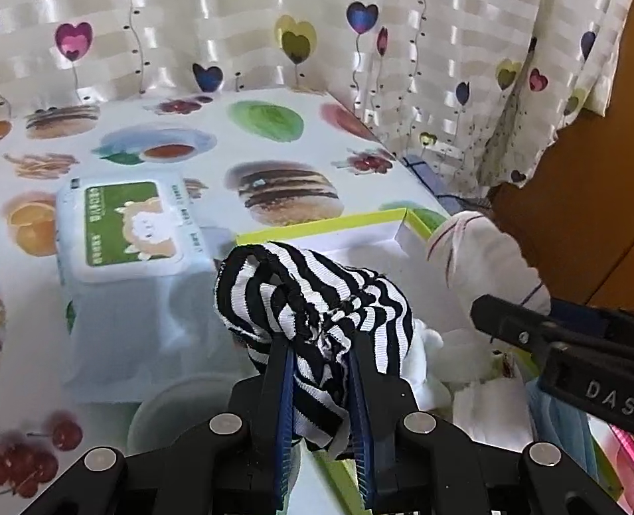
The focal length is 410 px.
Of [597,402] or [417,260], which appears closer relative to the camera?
[597,402]

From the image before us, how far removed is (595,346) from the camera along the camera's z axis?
133mm

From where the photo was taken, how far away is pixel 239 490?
0.221 feet

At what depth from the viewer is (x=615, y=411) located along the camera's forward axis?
105 millimetres

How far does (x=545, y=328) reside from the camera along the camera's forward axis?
15.4 cm

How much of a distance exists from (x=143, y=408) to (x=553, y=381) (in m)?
0.160

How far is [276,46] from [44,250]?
440 mm

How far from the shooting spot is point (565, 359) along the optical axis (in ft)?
0.405

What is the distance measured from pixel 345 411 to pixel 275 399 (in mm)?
30

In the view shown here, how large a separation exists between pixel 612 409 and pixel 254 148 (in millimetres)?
390

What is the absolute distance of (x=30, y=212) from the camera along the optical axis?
0.284 m

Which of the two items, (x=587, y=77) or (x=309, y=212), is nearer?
(x=309, y=212)

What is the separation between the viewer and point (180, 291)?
7.74 inches

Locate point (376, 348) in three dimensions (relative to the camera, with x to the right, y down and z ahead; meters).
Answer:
(0.017, 0.026, 0.115)

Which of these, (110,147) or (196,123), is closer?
(110,147)

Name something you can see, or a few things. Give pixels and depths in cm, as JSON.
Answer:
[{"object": "striped sock", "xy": [311, 312], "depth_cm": 11.6}]

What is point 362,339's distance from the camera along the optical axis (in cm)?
11.3

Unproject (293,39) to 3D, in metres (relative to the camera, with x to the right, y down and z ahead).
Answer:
(-0.034, -0.318, 0.537)
